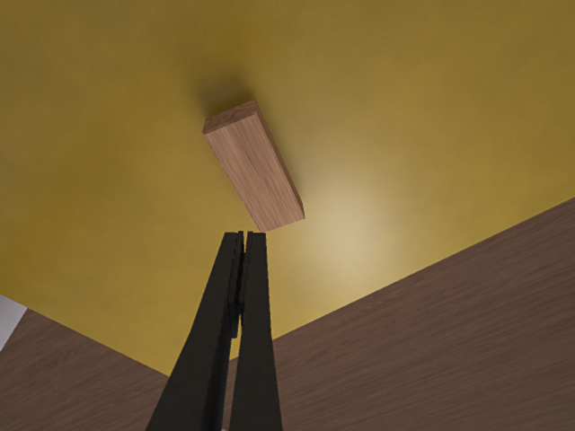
With respect to the fingers, the point at (528, 31) is located on the right.
With the gripper as reference, the point at (302, 180) sits to the right.
Along the tool axis, the block sits beyond the tool tip by seventy-four millimetres.
The distance from the camera to the point at (302, 180) is two hundred fourteen millimetres.
The lateral shift required before the jaws line up with the point at (313, 93) is twenty-nine millimetres right.
In camera coordinates, the point at (313, 93) has a depth of one hundred eighty-one millimetres.
